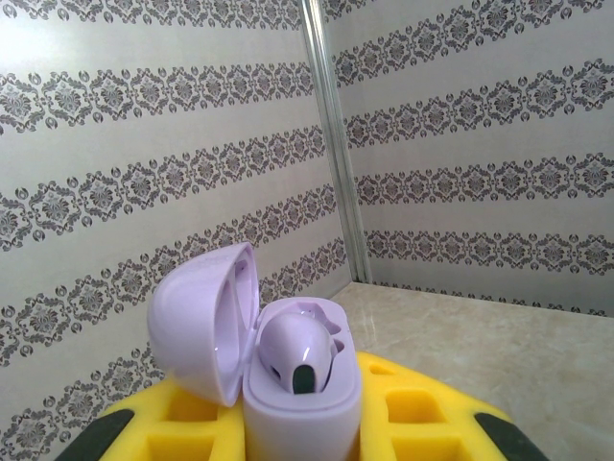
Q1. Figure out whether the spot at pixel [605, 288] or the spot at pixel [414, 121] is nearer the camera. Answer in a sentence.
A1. Checking the spot at pixel [414, 121] against the spot at pixel [605, 288], the one with less depth is the spot at pixel [605, 288].

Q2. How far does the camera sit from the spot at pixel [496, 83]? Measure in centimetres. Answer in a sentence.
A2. The range from the camera to the spot at pixel [496, 83] is 62.3 cm.

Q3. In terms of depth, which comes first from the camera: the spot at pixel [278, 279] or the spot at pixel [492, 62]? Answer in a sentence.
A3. Of the spot at pixel [278, 279] and the spot at pixel [492, 62], the one in front from the camera's view is the spot at pixel [492, 62].

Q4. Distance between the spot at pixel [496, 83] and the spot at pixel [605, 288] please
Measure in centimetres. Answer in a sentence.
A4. The Euclidean distance from the spot at pixel [496, 83] to the spot at pixel [605, 288] measures 38.4 cm.

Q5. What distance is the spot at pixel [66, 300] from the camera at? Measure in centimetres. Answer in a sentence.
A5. The photo places the spot at pixel [66, 300] at a depth of 50.7 cm.

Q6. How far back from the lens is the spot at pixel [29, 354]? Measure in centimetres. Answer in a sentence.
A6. Seen from the camera, the spot at pixel [29, 354] lies at a depth of 47.7 cm.

